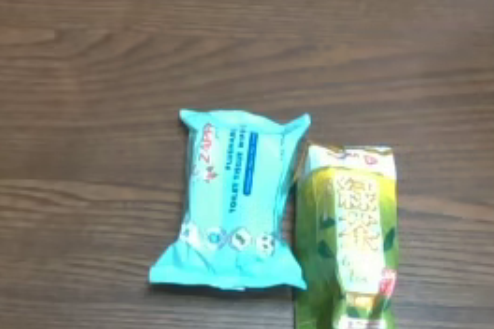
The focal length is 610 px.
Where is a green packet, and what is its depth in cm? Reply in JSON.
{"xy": [348, 251], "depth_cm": 31.9}
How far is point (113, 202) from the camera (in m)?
0.381
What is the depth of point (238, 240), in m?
0.343
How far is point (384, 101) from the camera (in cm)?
42.0
